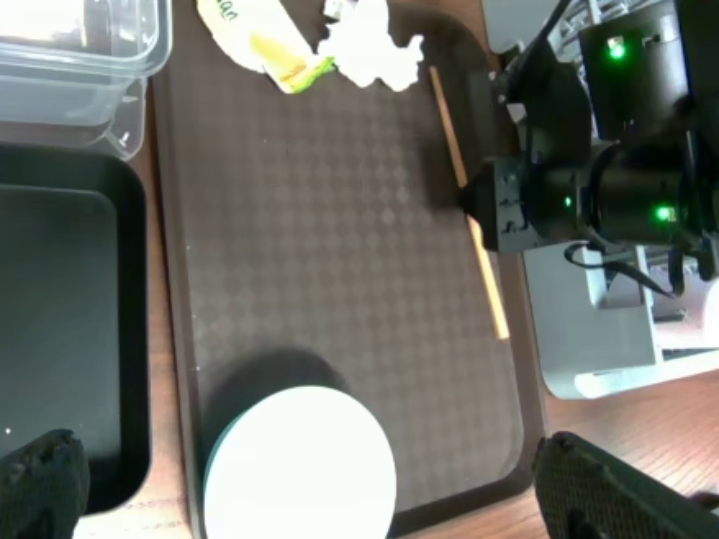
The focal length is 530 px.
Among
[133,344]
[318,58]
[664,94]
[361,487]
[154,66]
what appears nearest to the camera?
[154,66]

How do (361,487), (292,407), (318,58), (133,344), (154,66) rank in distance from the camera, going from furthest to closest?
(318,58), (361,487), (292,407), (133,344), (154,66)

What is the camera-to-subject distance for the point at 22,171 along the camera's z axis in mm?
274

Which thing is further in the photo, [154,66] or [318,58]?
[318,58]

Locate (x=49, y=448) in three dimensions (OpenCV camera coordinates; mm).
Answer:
(-52, 30, 84)

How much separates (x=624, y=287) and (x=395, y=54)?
25.3cm

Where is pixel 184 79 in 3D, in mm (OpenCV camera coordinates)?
(-117, -127, 345)

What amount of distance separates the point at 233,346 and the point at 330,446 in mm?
88

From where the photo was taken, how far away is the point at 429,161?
1.474 feet

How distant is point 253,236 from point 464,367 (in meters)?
0.200

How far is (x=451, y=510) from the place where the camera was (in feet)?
1.323

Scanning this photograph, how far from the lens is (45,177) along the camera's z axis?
0.926ft

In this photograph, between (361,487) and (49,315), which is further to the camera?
(361,487)

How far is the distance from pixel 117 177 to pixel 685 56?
293 mm

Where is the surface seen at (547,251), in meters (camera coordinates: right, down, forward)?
(0.160, -0.015, 0.472)

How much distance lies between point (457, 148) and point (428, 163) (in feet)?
0.122

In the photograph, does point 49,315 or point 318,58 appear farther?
point 318,58

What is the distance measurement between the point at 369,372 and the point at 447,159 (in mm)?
196

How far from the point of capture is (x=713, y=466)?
0.595 metres

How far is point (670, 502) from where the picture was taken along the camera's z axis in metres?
0.070

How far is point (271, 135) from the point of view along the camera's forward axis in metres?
0.373

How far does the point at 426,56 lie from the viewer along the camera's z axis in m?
0.464

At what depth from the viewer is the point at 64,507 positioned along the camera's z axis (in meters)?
0.087
